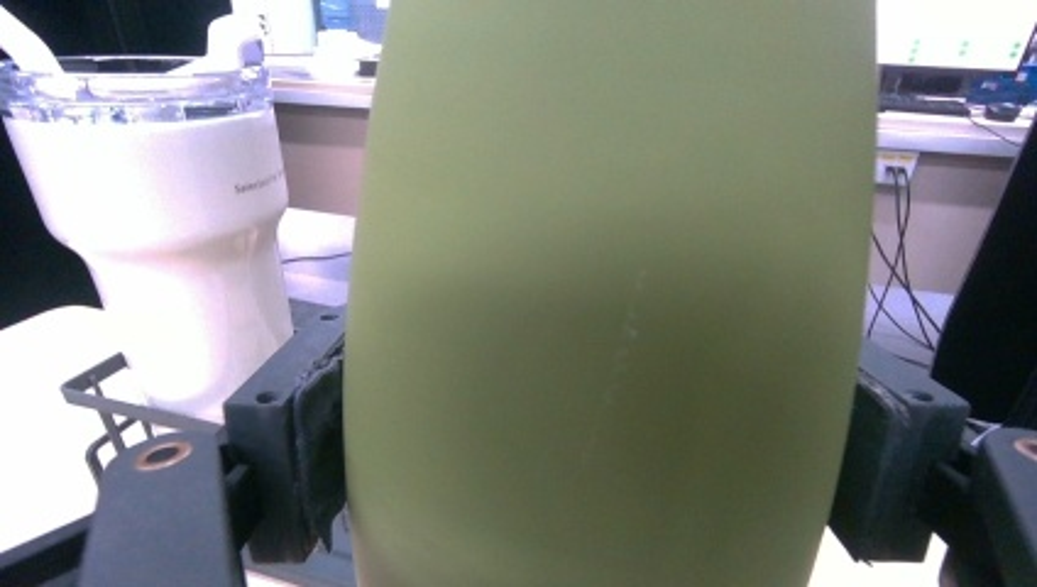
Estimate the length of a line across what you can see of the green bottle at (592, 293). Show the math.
Actual size ≈ 5.7 cm
Opposite edges: (350, 293), (864, 293)
Size in pixels = 864 − 350 = 514 px
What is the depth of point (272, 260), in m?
0.260
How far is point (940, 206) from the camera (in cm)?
125.5
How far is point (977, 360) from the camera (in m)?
1.104
